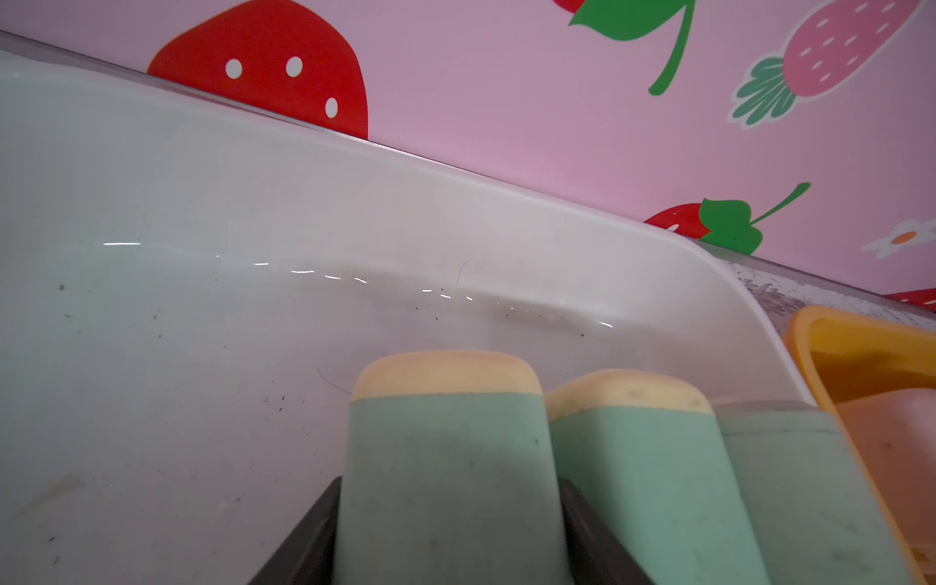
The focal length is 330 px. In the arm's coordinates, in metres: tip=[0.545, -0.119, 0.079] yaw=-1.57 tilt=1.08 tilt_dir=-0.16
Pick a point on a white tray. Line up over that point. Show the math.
White tray: at (183, 354)
Where the gripper would land: (456, 488)
Gap right in the picture ≈ -0.108 m
Gap up in the picture ≈ 0.052 m
Picture right, in the arm's axes = (cos(yaw), sin(yaw)) = (cos(-1.57), sin(-1.57)) = (0.001, -1.000)
Picture up, in the arm's axes = (-sin(yaw), cos(yaw)) = (1.000, 0.001)
Move = gap right * picture right + gap up * picture up = -0.108 * (0.001, -1.000) + 0.052 * (1.000, 0.001) = (0.052, 0.108) m
New position = tip + move = (0.545, -0.119) + (0.052, 0.108) = (0.597, -0.011) m
Length of the move = sqrt(0.052^2 + 0.108^2) = 0.120 m
Lined up already (within 0.02 m)? 0.120 >= 0.02, so no
